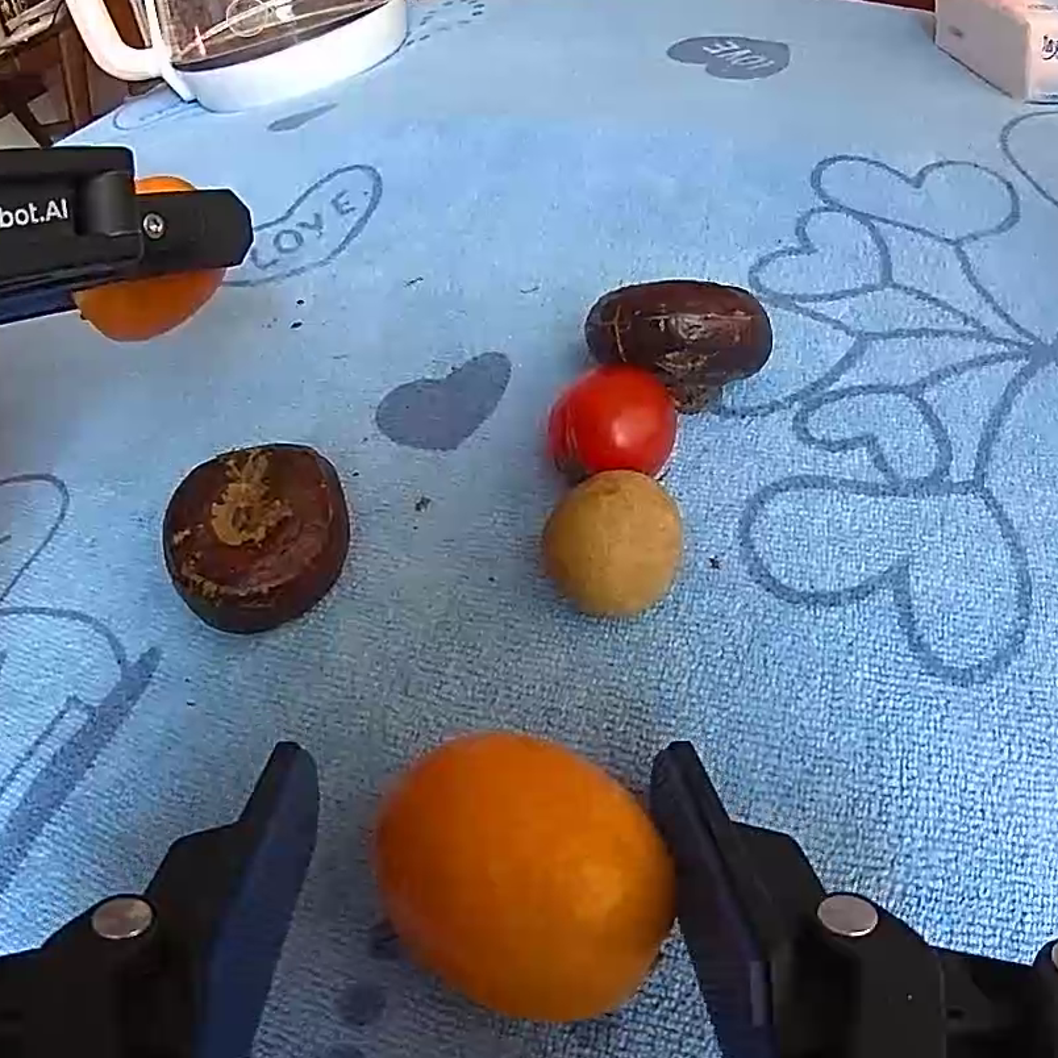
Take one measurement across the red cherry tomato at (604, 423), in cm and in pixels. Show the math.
Physical size ≈ 2.6 cm
Endpoints: (548, 423), (678, 423)
Size in pixels = 678 - 548 = 130 px
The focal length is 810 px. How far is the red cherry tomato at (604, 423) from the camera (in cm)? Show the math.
Depth = focal length · physical size / size in pixels = 810 · 2.6 / 130 = 16.2 cm
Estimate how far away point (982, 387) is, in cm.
16.6
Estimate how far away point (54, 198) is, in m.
0.10
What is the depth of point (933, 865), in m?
0.11
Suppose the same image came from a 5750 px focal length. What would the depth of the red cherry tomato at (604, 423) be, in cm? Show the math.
Depth = focal length · physical size / size in pixels = 5750 · 2.6 / 130 = 115.0 cm
